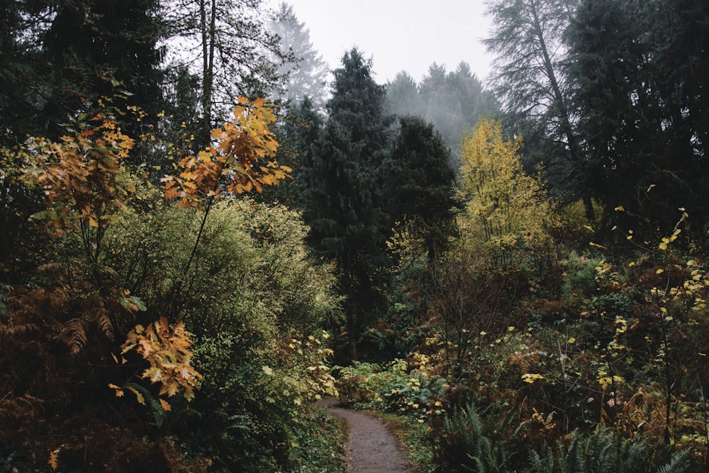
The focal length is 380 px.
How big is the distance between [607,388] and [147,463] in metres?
6.34

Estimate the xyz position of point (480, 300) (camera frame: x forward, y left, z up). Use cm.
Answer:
(877, -287, -146)

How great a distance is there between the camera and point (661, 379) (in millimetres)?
6875

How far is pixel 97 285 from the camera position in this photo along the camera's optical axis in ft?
11.6

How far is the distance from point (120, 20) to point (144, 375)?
1102 cm

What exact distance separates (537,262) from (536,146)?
10.6m

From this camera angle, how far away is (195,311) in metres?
4.18

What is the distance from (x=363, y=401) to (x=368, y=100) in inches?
621

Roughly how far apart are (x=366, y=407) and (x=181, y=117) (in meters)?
9.04

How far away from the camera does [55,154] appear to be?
2877 mm

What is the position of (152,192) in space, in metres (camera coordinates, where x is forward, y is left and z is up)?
(4.59, 2.42, 0.52)

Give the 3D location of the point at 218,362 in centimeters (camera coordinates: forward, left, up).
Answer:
(406, 143, -133)

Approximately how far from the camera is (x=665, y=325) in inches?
151

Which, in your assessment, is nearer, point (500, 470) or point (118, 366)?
point (118, 366)

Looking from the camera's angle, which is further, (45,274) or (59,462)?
(45,274)

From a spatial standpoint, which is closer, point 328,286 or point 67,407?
point 67,407

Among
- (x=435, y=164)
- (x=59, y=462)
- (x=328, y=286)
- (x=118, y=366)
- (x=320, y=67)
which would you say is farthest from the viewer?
(x=320, y=67)

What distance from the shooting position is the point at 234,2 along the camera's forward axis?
10070mm

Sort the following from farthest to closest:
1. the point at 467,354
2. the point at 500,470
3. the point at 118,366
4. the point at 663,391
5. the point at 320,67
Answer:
the point at 320,67, the point at 467,354, the point at 663,391, the point at 500,470, the point at 118,366

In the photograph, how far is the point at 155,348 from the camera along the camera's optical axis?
2.42 metres

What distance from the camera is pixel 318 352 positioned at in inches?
268

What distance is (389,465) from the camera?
604 centimetres

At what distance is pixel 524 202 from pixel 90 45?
46.4 feet
